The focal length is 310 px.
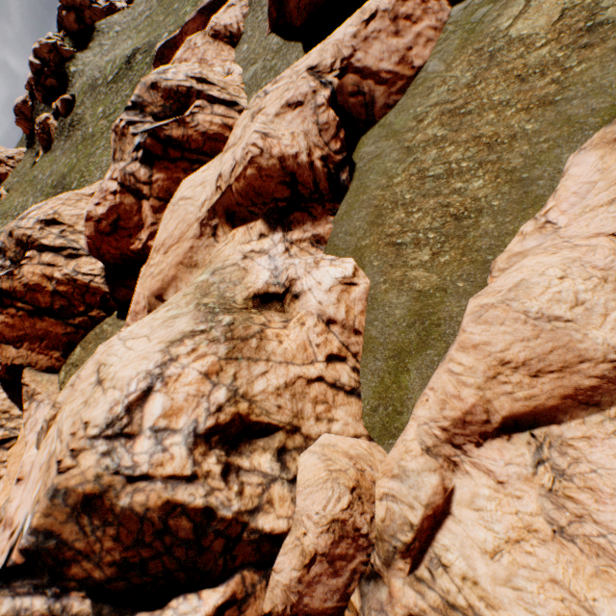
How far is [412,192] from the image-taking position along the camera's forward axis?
39.6ft

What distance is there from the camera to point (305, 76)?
14.5 meters

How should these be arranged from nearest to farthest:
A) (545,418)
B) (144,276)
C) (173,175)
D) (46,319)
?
(545,418) → (144,276) → (173,175) → (46,319)

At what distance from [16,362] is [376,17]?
110 feet

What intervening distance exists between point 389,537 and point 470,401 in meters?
3.49

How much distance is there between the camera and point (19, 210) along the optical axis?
50.3 meters

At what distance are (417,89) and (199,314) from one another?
14.0 meters

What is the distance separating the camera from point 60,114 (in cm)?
5269

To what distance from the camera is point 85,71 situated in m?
52.5

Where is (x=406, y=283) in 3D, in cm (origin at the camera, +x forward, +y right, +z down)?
(1088, 348, -87)

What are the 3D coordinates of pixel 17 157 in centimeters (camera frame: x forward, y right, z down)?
(6200, -5842, -3032)

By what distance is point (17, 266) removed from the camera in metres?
25.7

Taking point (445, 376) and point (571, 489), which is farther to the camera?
point (445, 376)

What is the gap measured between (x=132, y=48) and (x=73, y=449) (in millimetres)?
60355

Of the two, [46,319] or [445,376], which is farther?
[46,319]

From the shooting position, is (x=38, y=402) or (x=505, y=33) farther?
(x=38, y=402)

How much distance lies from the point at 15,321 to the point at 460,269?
3159 centimetres

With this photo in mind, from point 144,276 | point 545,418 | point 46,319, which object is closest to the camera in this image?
point 545,418

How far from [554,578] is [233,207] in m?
15.7

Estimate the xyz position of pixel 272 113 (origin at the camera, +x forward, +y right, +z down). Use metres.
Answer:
(14.32, -1.63, -9.06)

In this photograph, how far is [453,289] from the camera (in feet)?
32.7

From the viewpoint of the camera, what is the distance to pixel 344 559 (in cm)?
709

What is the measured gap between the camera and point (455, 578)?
20.5ft
